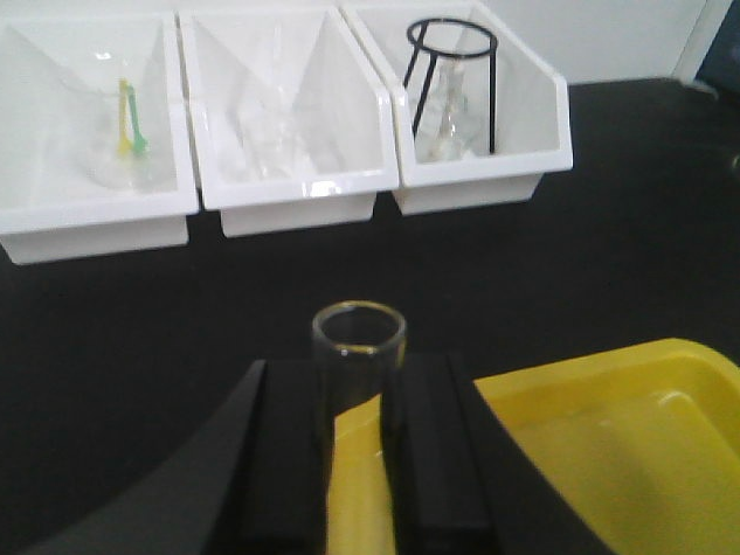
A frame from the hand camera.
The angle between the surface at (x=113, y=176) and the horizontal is 20°.
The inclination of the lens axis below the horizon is 46°.
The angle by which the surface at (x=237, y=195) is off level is 43°.
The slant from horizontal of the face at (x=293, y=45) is 87°.
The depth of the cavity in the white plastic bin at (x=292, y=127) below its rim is 4.1 in.
